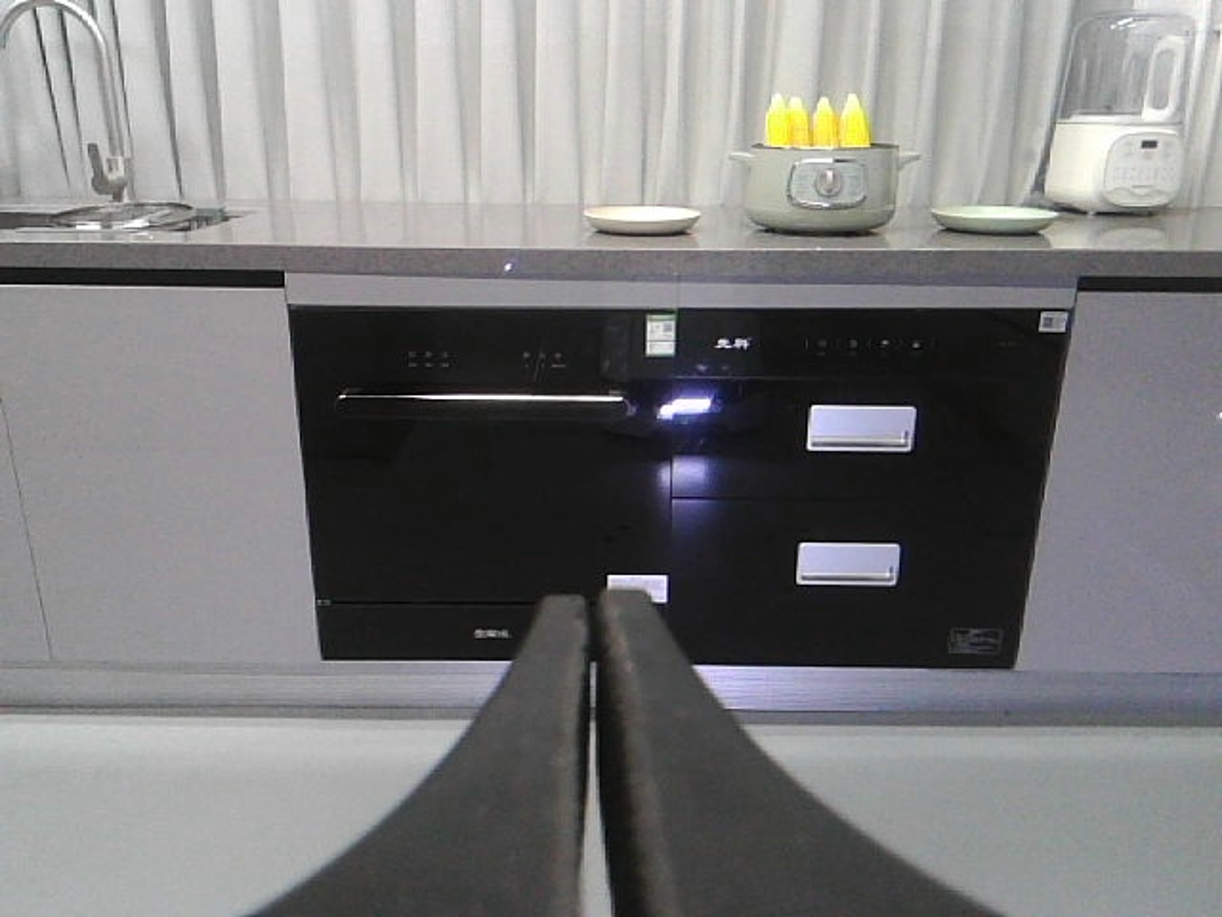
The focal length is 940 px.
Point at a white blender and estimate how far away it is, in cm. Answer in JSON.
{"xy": [1117, 134], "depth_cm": 171.3}
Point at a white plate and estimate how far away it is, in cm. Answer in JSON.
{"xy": [625, 220], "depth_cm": 149.2}
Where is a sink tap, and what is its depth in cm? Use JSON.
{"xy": [111, 172], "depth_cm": 181.4}
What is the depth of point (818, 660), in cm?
161.7
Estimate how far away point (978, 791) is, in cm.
148.0
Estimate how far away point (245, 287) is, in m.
1.405
